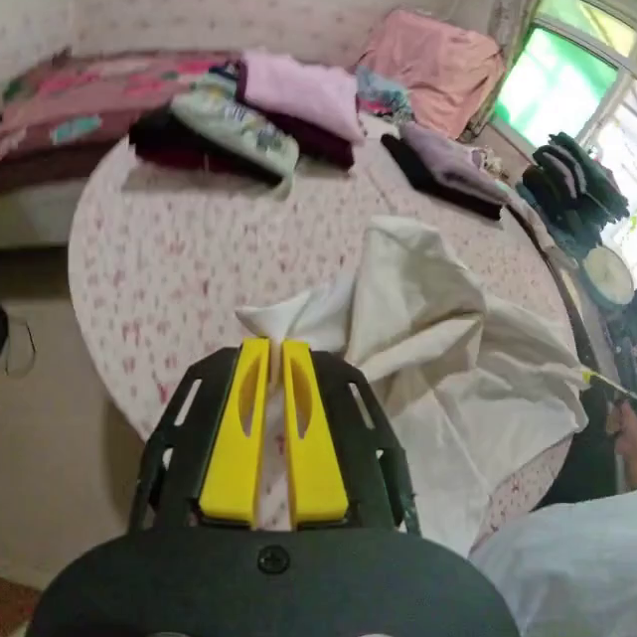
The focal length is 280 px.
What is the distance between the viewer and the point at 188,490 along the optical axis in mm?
55

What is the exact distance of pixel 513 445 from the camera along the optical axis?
361 mm

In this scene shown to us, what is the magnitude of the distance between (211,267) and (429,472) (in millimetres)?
374

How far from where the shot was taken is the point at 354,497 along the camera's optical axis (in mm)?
61

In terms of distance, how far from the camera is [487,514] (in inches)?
11.50

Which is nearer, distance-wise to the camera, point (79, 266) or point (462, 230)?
point (79, 266)

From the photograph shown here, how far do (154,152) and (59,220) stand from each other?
0.80 meters

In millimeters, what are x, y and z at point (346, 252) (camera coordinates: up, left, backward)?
(102, -45, -434)

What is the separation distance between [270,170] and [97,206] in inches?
11.40

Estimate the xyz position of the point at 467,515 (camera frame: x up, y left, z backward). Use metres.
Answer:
(-0.246, -0.206, -0.283)

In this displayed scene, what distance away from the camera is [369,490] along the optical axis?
0.06 metres

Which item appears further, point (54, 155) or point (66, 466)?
point (66, 466)

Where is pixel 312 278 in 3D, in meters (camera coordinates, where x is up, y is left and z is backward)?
(0.055, 0.007, -0.382)

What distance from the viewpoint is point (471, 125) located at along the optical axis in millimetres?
1548

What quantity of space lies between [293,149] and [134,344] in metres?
0.42

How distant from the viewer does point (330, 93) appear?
461mm

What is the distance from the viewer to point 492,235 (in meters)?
0.70

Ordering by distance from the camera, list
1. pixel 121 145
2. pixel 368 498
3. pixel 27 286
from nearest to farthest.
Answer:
pixel 368 498 < pixel 121 145 < pixel 27 286

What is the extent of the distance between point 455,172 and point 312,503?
780 mm

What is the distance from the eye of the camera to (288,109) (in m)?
0.43

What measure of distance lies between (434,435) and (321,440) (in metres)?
0.30

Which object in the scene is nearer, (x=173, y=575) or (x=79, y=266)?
(x=173, y=575)

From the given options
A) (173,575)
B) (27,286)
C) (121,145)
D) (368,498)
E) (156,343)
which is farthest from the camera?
(27,286)
